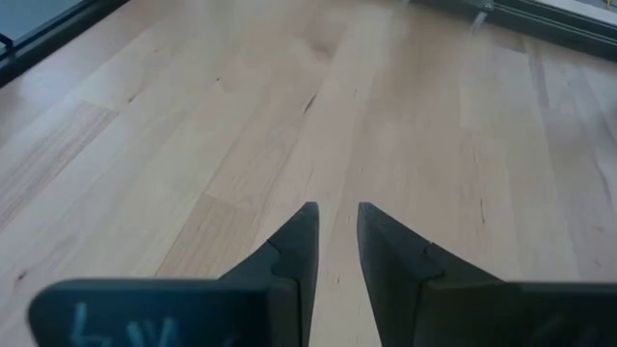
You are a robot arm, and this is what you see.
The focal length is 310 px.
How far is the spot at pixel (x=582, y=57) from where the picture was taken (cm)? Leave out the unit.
43.9

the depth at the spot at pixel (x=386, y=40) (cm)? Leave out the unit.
37.8

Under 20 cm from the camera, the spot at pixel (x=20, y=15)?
no

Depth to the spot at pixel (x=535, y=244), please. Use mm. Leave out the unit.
241

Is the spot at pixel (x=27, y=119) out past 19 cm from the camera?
yes

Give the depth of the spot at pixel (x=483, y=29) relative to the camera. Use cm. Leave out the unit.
43.8

